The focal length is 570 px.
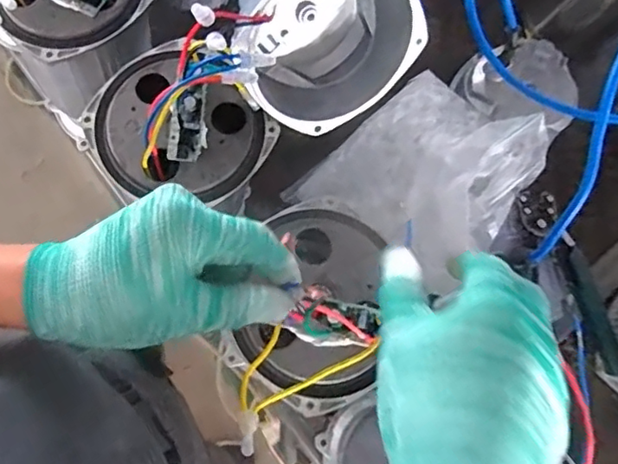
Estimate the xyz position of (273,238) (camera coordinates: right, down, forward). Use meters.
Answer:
(-0.020, 0.003, 0.309)

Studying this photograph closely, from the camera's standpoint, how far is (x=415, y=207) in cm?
60.0

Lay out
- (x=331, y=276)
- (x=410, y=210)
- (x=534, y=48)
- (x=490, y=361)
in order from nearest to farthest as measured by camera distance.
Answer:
1. (x=490, y=361)
2. (x=331, y=276)
3. (x=410, y=210)
4. (x=534, y=48)

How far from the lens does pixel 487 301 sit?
0.976ft

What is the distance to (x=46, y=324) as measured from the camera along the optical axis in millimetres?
284

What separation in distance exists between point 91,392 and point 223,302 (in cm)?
11.6

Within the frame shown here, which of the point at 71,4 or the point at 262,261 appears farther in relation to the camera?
the point at 71,4

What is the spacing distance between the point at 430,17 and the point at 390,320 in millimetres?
580

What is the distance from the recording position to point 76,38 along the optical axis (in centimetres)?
42.7

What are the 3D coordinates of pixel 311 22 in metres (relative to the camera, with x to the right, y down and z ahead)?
(0.002, -0.175, 0.463)

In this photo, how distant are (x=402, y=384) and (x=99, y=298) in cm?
15.4

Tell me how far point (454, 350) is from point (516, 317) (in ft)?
0.131

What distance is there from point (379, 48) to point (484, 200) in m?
0.213

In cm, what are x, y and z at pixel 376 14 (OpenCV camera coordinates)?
(5.5, -17.9, 46.5)

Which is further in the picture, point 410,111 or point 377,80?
point 410,111

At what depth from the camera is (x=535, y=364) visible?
0.947 feet

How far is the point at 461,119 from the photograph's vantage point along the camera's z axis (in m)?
0.646

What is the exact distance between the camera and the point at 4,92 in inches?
57.63

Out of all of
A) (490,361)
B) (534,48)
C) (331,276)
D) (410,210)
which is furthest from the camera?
(534,48)

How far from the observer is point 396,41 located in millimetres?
447

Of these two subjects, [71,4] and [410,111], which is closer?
[71,4]

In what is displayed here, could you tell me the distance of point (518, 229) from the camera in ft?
2.055

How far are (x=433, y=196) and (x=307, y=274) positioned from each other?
0.213m
